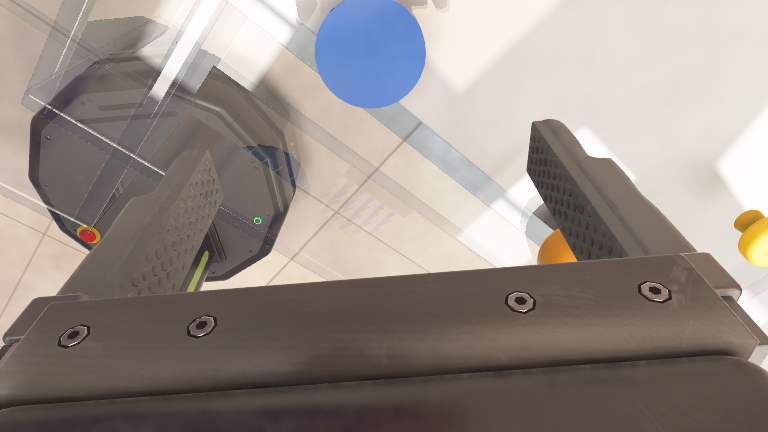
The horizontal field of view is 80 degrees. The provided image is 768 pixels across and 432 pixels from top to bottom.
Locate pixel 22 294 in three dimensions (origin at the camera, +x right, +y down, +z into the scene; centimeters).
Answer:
(-115.1, 25.0, 145.4)

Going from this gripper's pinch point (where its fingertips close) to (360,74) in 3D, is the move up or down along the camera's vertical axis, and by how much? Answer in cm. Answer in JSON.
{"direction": "up", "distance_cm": 6.6}

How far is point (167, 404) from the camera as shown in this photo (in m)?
0.06

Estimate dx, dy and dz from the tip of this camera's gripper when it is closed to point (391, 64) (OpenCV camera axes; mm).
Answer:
(9, -71, 112)

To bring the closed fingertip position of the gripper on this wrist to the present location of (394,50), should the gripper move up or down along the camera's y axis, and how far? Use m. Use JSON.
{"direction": "up", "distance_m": 0.078}

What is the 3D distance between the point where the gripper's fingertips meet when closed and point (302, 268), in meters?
1.29

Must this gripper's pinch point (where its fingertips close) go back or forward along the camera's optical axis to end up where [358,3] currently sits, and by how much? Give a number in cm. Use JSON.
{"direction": "forward", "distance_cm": 9.2}

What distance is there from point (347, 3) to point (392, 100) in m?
0.06

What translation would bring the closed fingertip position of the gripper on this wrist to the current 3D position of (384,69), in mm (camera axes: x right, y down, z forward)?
(5, -69, 113)

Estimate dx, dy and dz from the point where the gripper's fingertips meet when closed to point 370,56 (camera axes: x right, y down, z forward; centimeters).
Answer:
(-0.4, -7.5, 10.9)

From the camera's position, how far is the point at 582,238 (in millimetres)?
119

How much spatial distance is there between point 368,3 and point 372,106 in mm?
60

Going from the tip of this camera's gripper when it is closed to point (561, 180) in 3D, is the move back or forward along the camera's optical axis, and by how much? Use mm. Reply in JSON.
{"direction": "back", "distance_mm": 30}

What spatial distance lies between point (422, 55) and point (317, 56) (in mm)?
62

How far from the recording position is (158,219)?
124mm

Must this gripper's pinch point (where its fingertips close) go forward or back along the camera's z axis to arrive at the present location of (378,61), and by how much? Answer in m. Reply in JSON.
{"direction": "forward", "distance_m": 0.111}

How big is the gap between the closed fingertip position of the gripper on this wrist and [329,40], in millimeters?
135

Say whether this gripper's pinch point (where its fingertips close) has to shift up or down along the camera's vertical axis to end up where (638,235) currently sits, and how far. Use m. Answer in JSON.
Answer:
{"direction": "down", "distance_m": 0.024}

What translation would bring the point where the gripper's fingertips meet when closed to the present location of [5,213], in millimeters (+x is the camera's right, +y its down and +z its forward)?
(-1052, 13, 1113)

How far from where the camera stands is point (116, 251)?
4.39 inches
